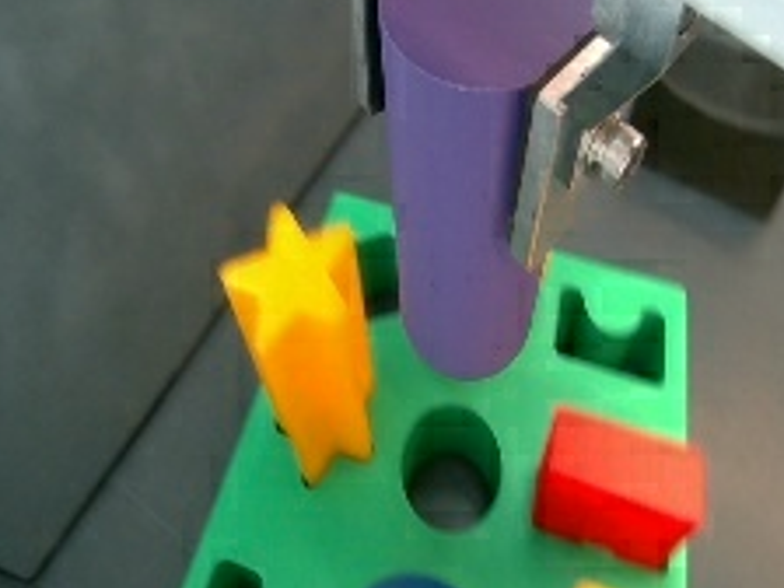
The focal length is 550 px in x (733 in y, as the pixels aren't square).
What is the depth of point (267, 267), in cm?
21.9
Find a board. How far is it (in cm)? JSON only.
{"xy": [274, 530], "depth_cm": 26.9}
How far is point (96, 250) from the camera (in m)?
0.337
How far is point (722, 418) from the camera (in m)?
0.346
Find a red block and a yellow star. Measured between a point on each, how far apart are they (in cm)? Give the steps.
Red block: at (621, 484), depth ≈ 22.6 cm
Yellow star: at (299, 337), depth ≈ 21.7 cm
Offset across the image ≈ 13.9 cm
Depth offset = 22.6 - 21.7 = 0.9 cm
Total distance = sqrt(offset across the image^2 + depth offset^2) = sqrt(13.9^2 + 0.9^2) = 13.9 cm
